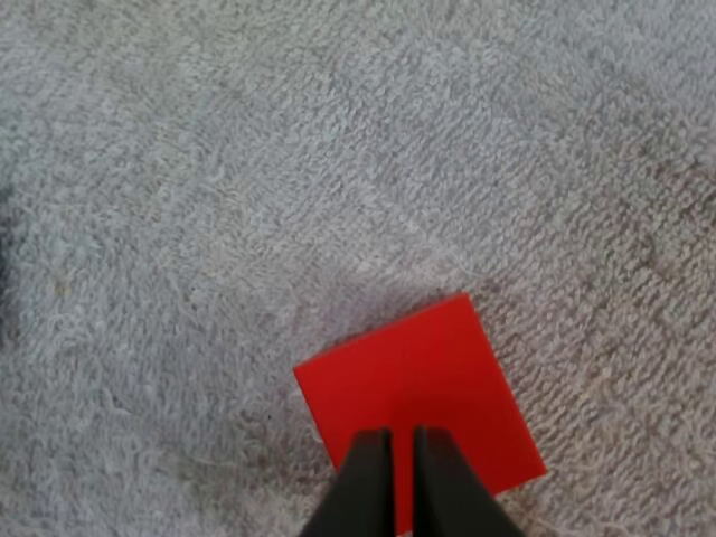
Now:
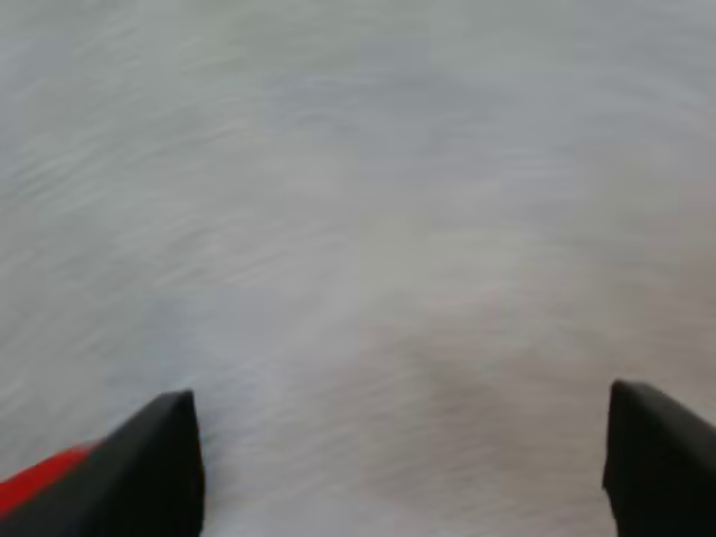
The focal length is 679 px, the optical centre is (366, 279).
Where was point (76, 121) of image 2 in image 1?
out of view
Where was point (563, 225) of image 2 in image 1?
out of view
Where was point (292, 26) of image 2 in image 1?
out of view
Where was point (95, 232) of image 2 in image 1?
out of view
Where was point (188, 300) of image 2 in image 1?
out of view
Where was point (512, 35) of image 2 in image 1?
out of view
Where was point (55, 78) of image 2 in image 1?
out of view
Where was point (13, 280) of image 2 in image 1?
out of view
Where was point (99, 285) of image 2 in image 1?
out of view
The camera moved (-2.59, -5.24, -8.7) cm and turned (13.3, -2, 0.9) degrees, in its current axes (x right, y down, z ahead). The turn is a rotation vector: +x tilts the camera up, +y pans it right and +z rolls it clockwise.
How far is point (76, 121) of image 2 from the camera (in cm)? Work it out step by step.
Same point in image 1: out of view, so can't triangulate
Depth ≈ 30.0 cm
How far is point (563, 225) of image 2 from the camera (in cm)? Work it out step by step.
Same point in image 1: out of view, so can't triangulate
Depth ≈ 27.3 cm
